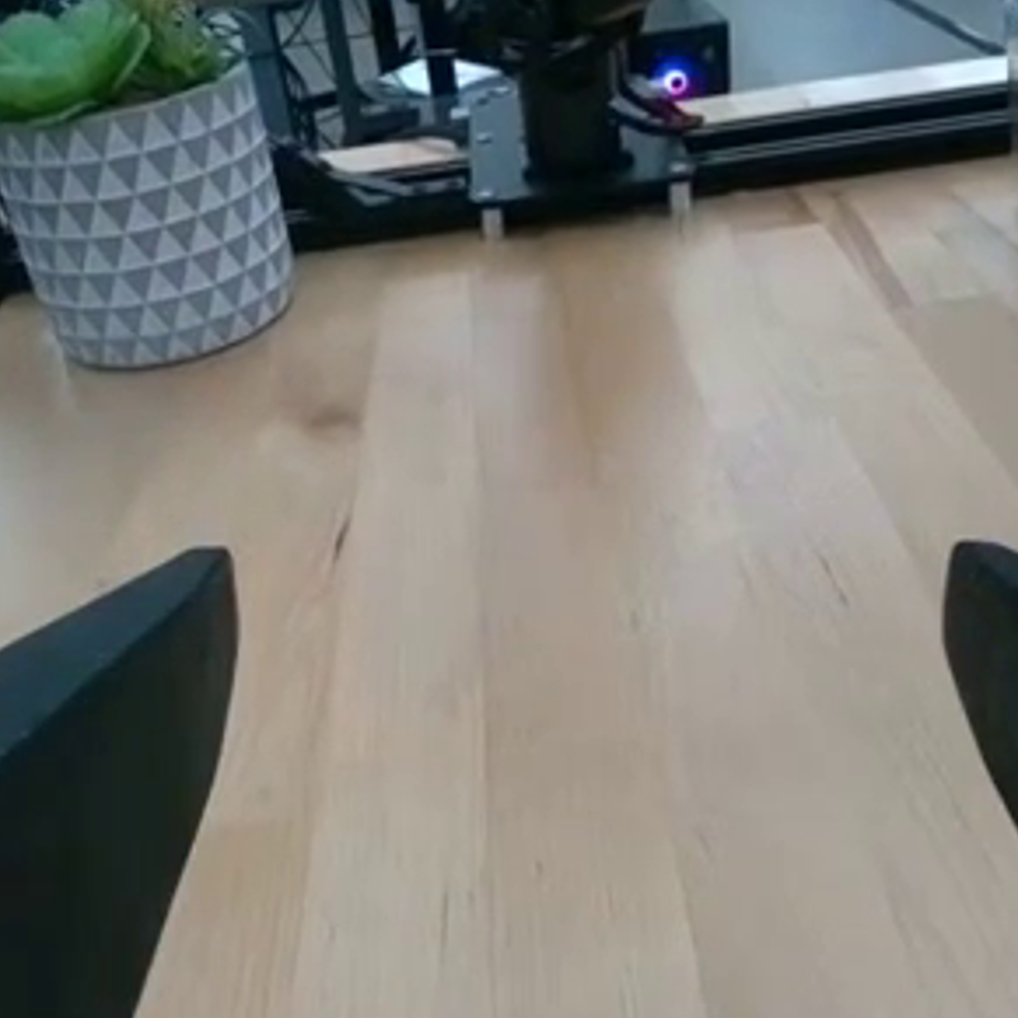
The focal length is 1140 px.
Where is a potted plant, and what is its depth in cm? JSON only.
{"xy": [103, 89], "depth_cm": 50.6}
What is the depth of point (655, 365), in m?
0.49
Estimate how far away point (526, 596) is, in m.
0.37
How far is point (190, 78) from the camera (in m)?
0.53
